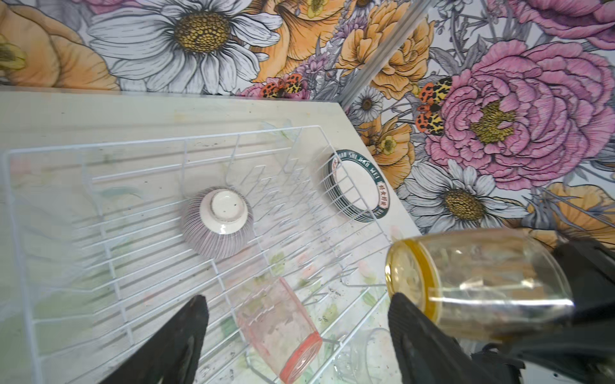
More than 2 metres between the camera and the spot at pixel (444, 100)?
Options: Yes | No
No
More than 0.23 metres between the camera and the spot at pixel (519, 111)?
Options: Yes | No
Yes
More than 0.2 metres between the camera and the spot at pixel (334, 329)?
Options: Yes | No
Yes
